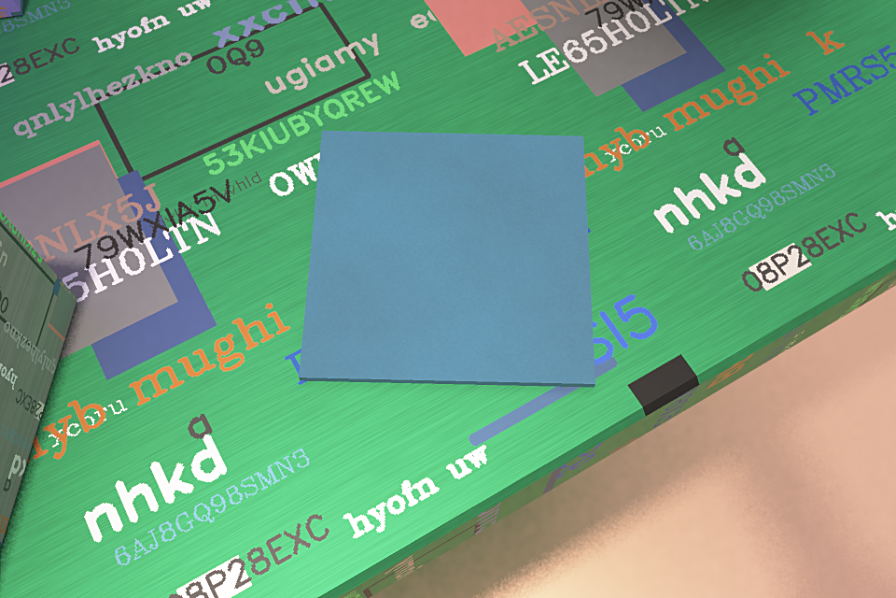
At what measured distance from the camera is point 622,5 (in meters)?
0.275

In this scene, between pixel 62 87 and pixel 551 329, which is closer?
pixel 551 329

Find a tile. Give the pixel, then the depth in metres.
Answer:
[449, 261], 0.236 metres

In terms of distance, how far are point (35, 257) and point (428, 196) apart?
98mm

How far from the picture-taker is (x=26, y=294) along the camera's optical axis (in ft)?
0.679

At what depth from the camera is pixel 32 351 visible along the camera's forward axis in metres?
0.212

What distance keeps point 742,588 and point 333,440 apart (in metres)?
0.940

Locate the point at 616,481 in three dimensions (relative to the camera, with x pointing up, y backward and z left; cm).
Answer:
(-21.7, -108.5, -20.1)

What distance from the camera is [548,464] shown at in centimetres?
21.7

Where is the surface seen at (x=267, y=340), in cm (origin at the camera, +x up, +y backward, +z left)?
(-1.0, -22.9, 4.5)

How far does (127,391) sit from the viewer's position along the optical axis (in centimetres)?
22.3

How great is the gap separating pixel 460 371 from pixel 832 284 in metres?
0.100

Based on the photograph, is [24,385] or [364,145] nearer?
[24,385]

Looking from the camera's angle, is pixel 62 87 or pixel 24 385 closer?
pixel 24 385

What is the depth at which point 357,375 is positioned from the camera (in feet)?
0.731

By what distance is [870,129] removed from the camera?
0.257 meters

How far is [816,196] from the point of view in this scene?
24.8 centimetres

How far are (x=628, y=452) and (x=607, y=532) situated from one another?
100 mm
